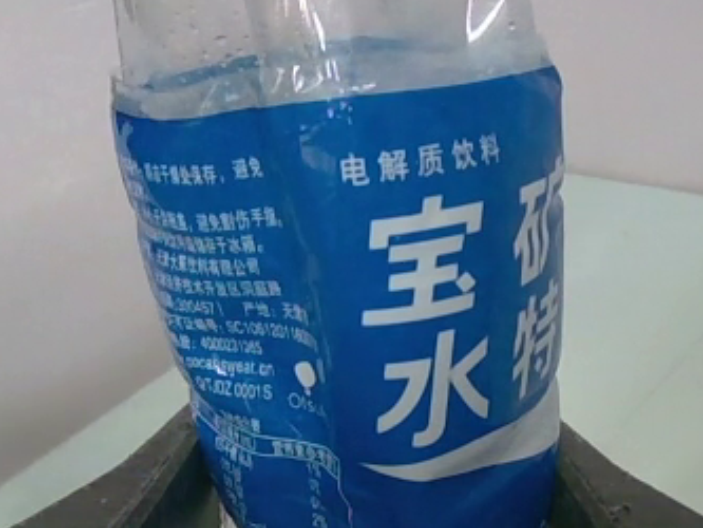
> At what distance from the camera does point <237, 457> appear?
10.6 centimetres
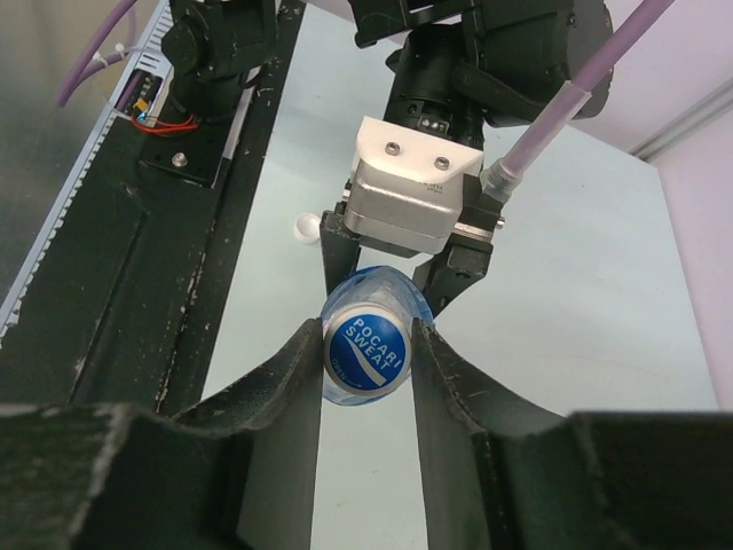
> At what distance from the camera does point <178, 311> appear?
39.4 centimetres
